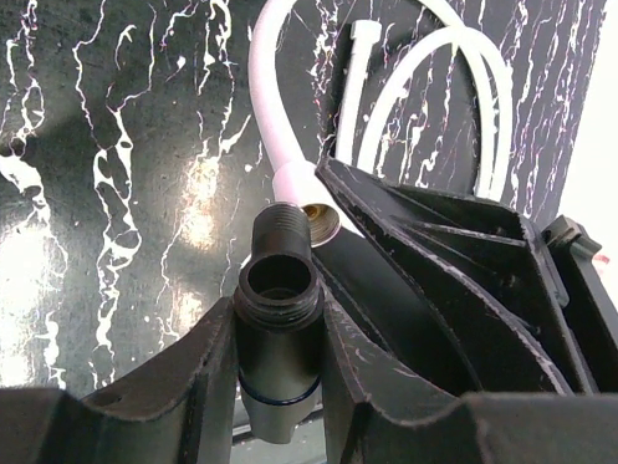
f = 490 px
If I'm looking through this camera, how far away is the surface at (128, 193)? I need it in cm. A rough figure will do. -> 31
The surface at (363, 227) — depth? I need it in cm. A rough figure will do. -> 17
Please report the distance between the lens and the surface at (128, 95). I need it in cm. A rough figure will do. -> 29
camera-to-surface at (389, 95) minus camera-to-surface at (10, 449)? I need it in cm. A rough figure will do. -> 39
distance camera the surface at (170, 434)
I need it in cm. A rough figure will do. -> 5
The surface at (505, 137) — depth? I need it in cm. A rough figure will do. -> 61
